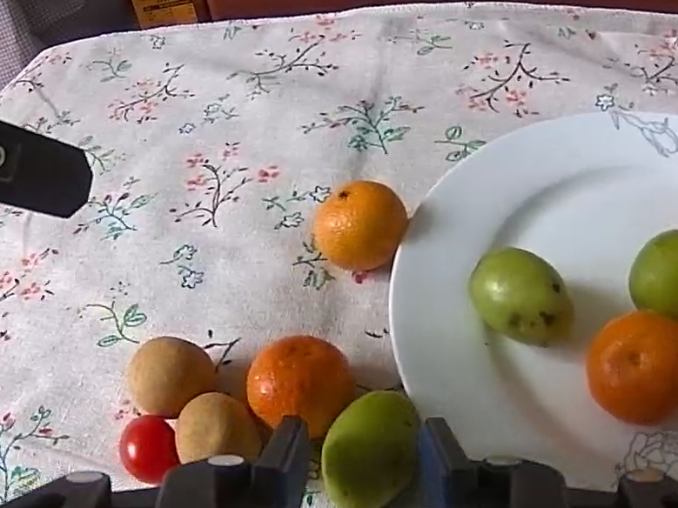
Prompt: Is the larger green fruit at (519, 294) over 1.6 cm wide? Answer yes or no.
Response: yes

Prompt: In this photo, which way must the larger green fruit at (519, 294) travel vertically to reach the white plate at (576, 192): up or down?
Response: up

